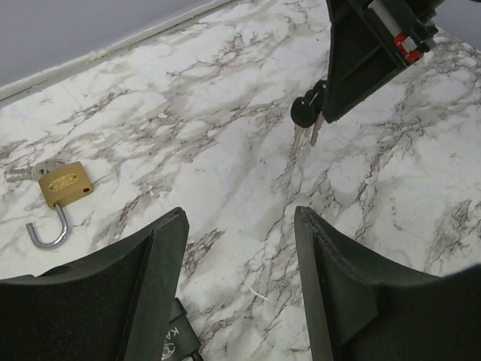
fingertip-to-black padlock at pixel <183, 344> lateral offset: left: 5.4 cm
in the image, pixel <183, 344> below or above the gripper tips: below
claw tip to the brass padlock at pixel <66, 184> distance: 27.7 cm
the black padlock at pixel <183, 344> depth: 26.2 cm
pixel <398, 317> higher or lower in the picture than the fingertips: lower
